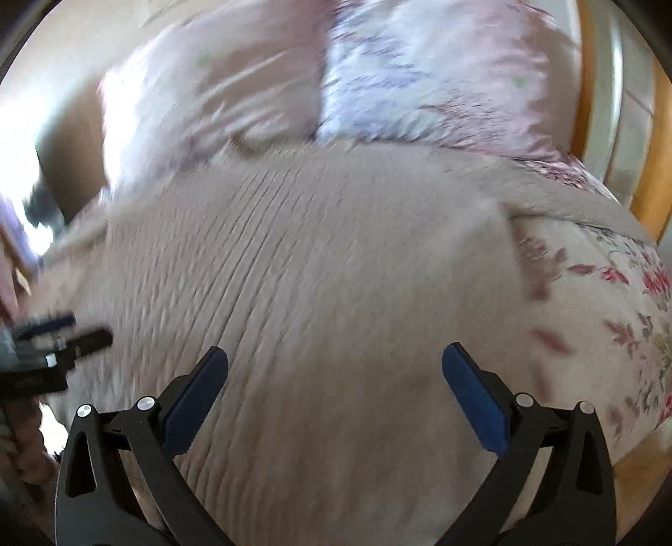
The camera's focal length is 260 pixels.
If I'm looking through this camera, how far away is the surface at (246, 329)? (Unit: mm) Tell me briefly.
That's 141 mm.

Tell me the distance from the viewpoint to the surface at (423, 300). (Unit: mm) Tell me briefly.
That's 139 mm.

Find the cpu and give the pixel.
I can't see the cpu here.

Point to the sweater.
(448, 280)

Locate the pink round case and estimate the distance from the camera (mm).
This image doesn't seem to have a pink round case in it.

